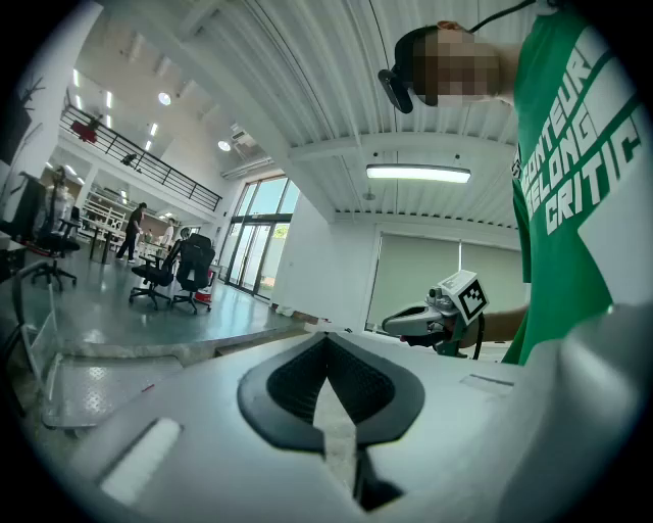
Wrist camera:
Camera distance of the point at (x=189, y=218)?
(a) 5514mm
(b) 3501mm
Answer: a
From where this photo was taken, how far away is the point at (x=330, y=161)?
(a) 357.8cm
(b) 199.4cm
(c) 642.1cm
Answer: b
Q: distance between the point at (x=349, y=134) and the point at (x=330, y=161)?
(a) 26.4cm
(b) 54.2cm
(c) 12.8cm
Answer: b
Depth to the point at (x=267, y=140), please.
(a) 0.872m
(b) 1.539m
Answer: b
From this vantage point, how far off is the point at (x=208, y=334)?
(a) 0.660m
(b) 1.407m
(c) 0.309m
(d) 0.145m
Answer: b
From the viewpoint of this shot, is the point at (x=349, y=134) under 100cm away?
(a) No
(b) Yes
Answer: a
